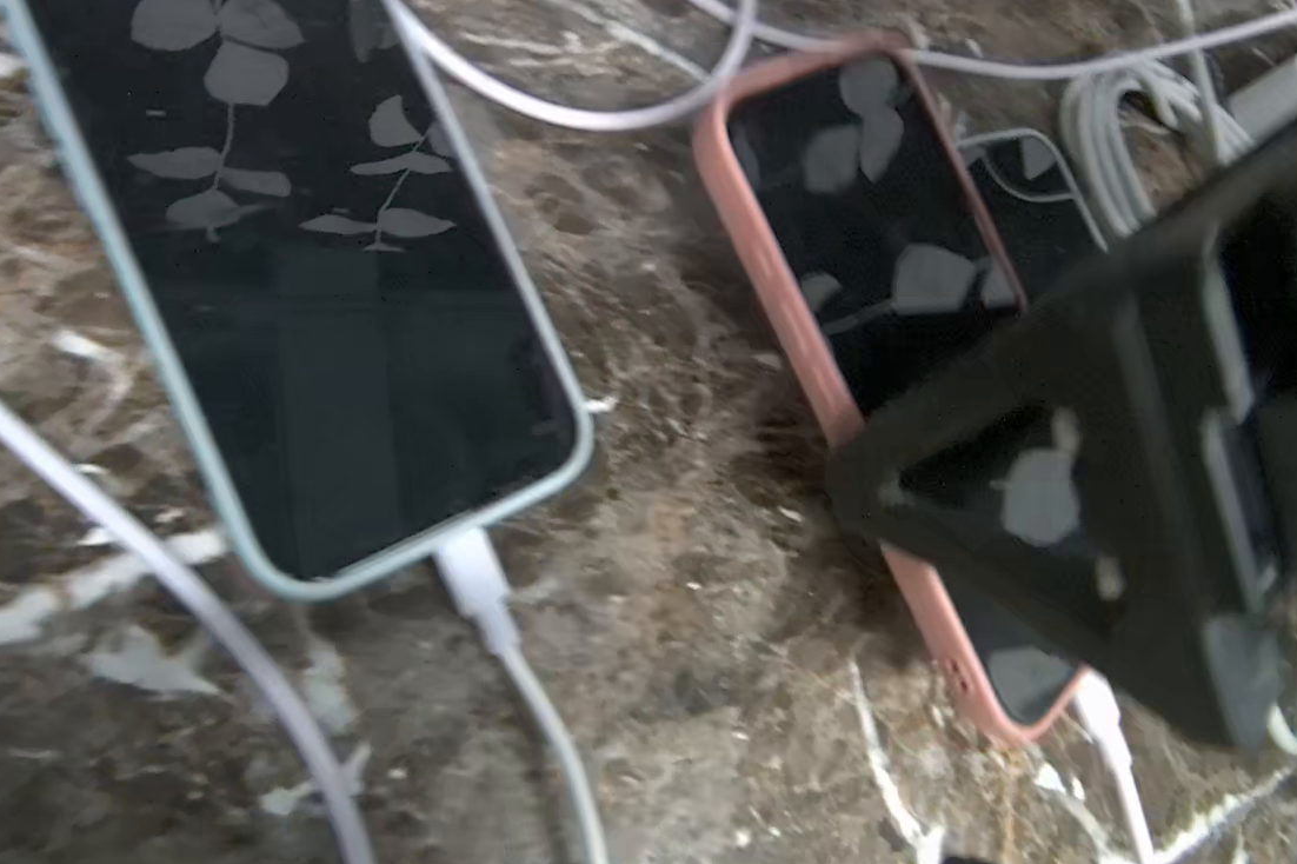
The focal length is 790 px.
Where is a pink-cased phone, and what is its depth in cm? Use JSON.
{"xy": [807, 350], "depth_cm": 17.3}
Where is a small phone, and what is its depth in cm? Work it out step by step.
Pixel: (281, 193)
Edge pixels: (108, 254), (446, 103)
Span in pixels = sqrt((446 - 108)^2 + (254 - 103)^2) = 370 px
Physical span: about 7.7 cm
Depth = focal length * physical span / span in pixels = 790 * 7.7 / 370 = 16.4 cm
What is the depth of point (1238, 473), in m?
0.10
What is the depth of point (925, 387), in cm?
13.9
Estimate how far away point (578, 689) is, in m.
0.17
